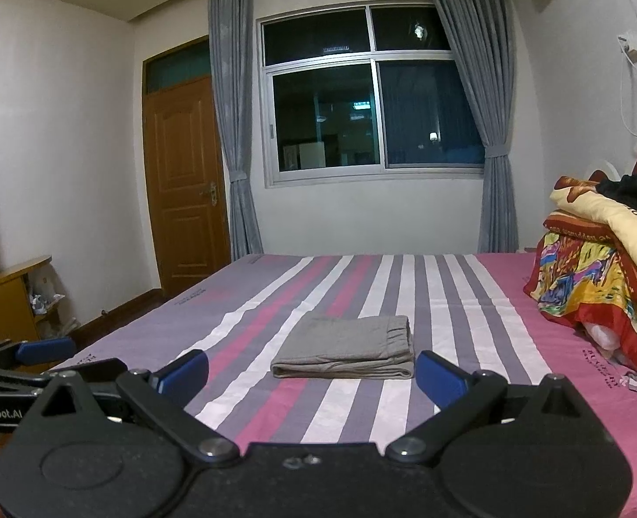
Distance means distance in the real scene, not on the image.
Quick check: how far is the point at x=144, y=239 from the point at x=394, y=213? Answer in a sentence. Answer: My estimate is 2.41 m.
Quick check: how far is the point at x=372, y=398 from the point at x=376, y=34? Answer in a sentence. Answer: My estimate is 2.65 m.
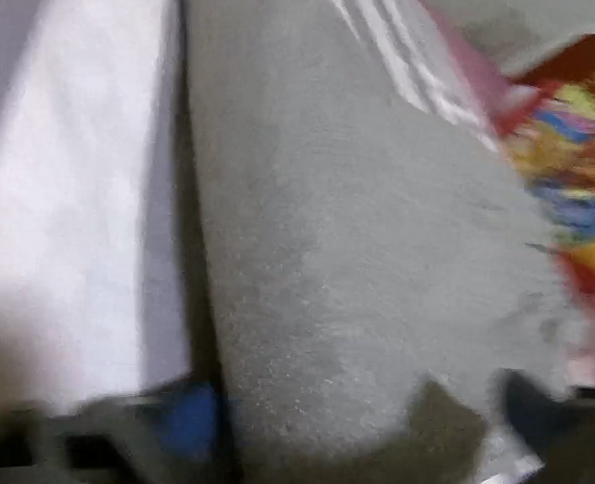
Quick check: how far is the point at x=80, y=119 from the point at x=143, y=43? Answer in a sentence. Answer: My estimate is 0.07 m.
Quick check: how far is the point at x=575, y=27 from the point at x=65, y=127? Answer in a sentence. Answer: My estimate is 1.89 m.
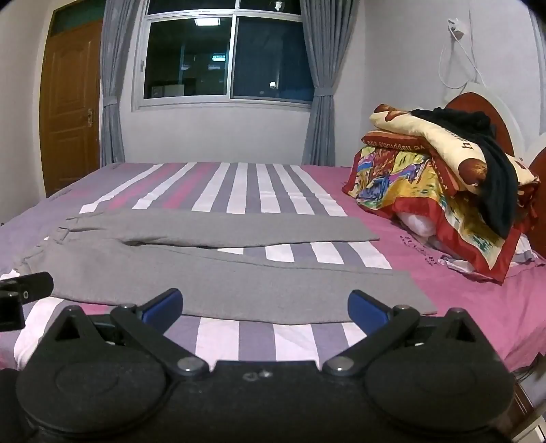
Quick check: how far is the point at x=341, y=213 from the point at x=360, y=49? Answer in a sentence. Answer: My estimate is 2.18 m.
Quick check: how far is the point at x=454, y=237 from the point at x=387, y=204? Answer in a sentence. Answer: My estimate is 0.27 m.
